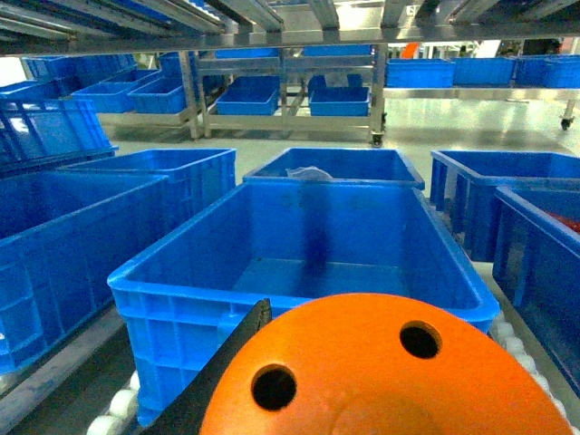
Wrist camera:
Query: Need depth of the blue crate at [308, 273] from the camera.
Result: 0.677 metres
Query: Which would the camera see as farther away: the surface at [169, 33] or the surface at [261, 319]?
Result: the surface at [169, 33]
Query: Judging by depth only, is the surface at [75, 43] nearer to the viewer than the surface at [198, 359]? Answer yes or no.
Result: no
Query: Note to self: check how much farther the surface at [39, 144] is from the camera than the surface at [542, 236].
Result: 0.473 metres
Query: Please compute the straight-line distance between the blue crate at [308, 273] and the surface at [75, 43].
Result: 0.986 metres
